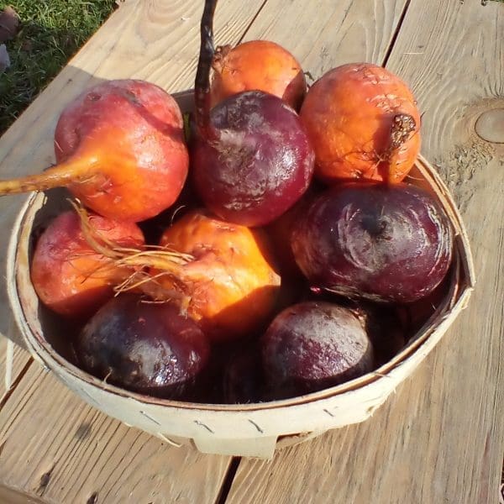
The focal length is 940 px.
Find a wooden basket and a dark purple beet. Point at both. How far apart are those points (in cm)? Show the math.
Wooden basket: at (235, 419), depth ≈ 52.2 cm
Dark purple beet: at (374, 241), depth ≈ 56.2 cm
Gap across the image ≈ 12.9 cm
Depth gap = 56.2 - 52.2 = 4.0 cm
Distance = sqrt(gap across the image^2 + depth gap^2) = sqrt(12.9^2 + 4.0^2) = 13.5 cm
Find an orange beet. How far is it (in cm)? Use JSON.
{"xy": [222, 274], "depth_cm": 58.3}
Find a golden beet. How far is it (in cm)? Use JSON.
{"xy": [362, 124], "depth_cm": 59.0}
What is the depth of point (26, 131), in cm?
82.2
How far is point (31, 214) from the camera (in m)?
0.62
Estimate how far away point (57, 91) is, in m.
0.85
